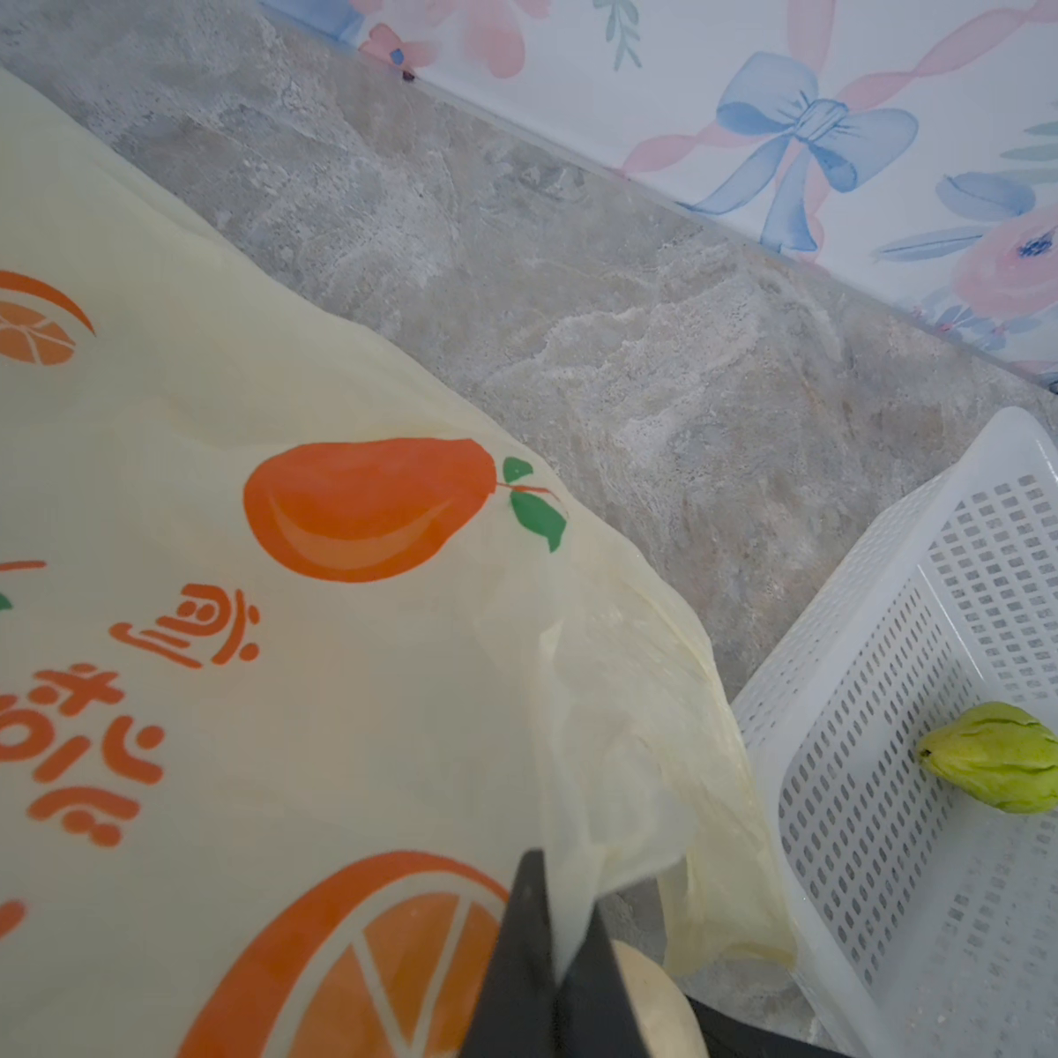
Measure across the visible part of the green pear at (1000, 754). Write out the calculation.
Actual size ~ 6.4 cm
Opposite edges: (975, 798), (1025, 712)
Apparent size = sqrt((1025 - 975)**2 + (798 - 712)**2) = 99 px
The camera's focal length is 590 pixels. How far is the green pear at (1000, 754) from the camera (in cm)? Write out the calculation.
Depth = focal length * actual size / apparent size = 590 * 6.4 / 99 = 38.1 cm
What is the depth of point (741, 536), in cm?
38.2
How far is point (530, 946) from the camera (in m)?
0.071
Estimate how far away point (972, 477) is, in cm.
34.2
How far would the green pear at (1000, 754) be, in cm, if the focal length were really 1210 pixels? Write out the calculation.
Depth = focal length * actual size / apparent size = 1210 * 6.4 / 99 = 78.2 cm
